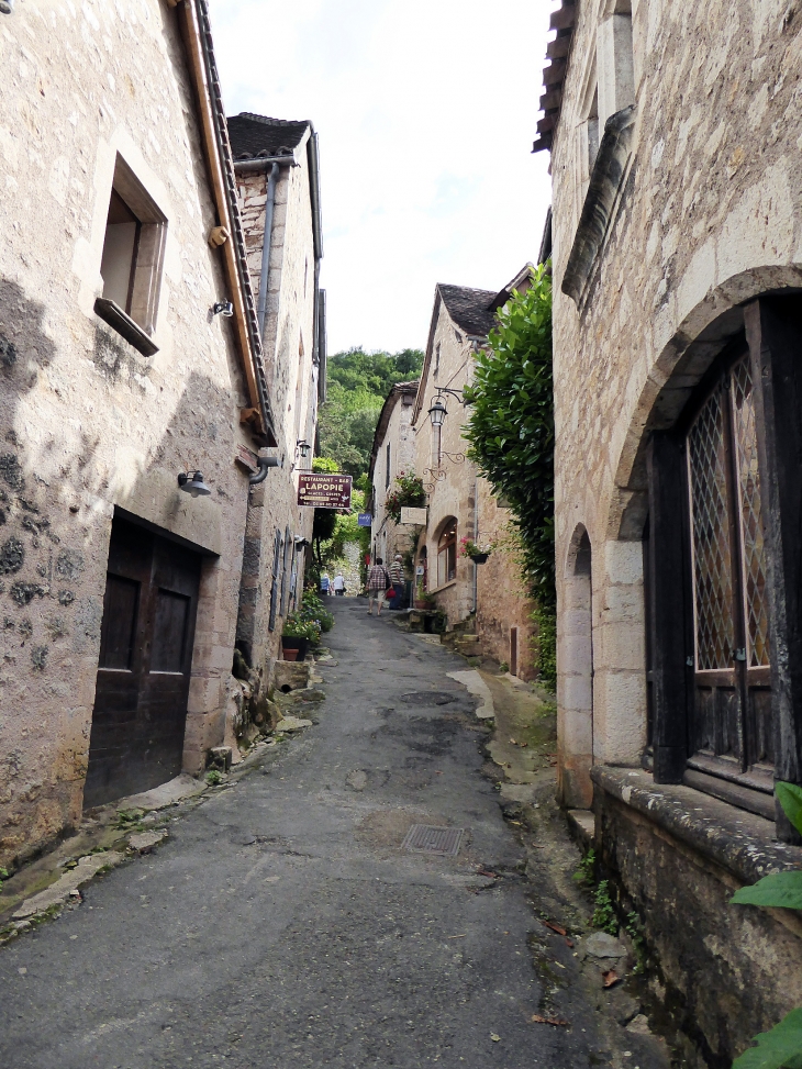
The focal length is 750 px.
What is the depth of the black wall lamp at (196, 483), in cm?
518.4
